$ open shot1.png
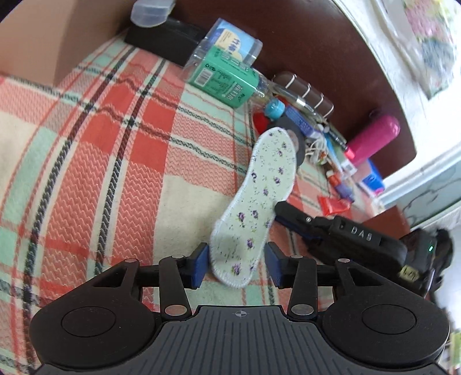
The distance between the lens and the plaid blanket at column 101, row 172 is 0.136m.
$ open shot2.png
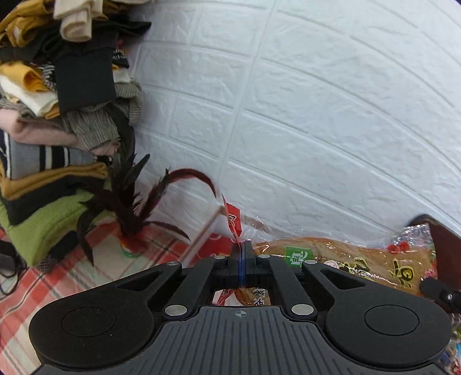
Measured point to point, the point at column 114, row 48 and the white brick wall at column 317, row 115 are 0.286m apart.
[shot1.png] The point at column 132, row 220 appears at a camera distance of 0.139m.
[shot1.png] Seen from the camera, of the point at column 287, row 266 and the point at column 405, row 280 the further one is the point at column 405, row 280.
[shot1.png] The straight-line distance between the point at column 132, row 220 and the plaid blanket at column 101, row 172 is 0.044m.
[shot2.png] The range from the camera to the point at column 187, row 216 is 0.396m.
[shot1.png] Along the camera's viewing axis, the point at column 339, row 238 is 0.184m out.
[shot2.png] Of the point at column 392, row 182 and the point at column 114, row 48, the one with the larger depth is the point at column 392, row 182.
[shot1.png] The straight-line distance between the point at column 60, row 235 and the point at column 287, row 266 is 0.136m.
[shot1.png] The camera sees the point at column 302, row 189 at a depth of 0.325m.
